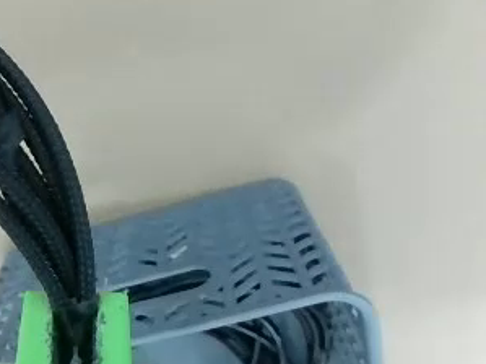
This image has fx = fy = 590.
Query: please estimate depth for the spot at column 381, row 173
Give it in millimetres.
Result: 369 mm
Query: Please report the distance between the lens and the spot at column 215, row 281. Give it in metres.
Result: 0.277 m
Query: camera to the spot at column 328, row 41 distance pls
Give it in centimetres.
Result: 32.6 cm
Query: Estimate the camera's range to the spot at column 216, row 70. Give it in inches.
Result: 12.8 in
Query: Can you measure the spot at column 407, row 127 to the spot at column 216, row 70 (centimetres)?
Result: 12.3 cm
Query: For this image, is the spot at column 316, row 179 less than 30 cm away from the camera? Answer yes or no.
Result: No
